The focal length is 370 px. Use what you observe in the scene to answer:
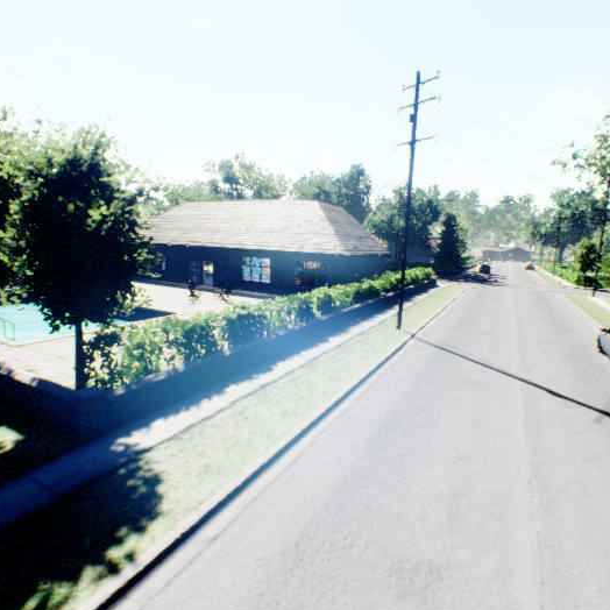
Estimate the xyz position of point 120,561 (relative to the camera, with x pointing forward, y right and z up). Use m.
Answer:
(4.86, -2.30, -3.19)

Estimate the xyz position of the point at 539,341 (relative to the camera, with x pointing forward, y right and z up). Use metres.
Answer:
(17.61, 11.21, -1.71)

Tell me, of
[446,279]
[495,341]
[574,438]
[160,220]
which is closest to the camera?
[574,438]

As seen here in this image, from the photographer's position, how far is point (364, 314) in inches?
858

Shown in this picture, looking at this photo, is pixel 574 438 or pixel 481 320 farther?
pixel 481 320

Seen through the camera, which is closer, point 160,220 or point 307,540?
point 307,540

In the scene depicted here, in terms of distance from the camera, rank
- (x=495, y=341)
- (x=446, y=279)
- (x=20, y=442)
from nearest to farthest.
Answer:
(x=20, y=442), (x=495, y=341), (x=446, y=279)

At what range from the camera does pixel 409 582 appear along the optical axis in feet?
15.7

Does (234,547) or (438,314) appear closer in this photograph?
(234,547)

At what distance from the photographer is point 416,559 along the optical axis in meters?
5.15

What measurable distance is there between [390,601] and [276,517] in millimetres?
1958

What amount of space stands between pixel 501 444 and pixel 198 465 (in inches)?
249

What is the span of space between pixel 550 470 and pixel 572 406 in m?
4.04

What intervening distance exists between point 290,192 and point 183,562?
228ft

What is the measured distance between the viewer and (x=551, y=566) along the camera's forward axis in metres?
5.10

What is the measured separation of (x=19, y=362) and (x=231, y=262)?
19839 millimetres

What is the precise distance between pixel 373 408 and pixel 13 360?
1136 cm

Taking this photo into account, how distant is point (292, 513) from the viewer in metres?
5.93

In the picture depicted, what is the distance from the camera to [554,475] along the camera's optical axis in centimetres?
712

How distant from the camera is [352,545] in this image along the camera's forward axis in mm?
5353

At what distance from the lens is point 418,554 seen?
206 inches

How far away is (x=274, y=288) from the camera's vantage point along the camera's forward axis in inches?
1147

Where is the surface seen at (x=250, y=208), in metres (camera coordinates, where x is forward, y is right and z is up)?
(34.12, -4.96, 8.93)
